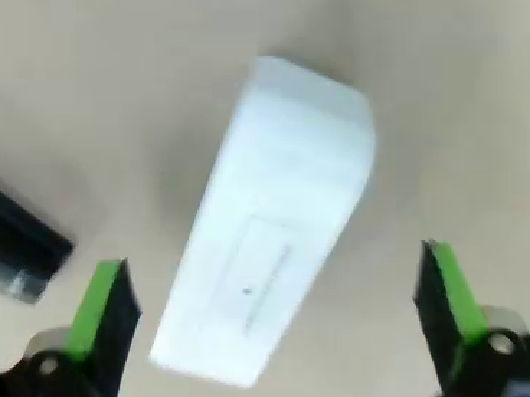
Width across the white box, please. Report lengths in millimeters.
48 millimeters
